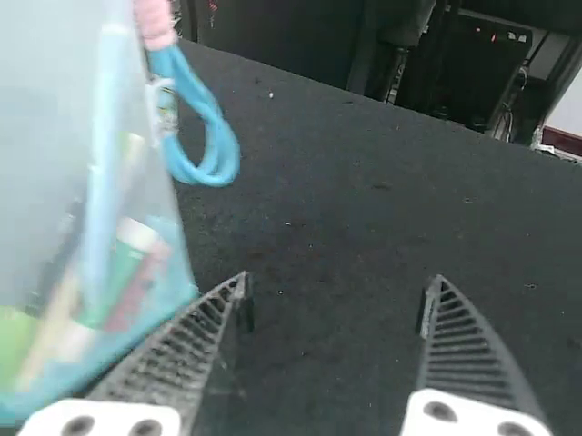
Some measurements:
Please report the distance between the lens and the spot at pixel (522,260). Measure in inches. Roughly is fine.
12 inches
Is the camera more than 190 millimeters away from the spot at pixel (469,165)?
yes
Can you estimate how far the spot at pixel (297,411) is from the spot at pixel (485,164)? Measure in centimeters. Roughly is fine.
26 centimeters
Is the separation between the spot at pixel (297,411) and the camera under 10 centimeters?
no
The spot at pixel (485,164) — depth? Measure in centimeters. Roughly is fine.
35 centimeters
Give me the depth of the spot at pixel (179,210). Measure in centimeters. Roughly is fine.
31 centimeters
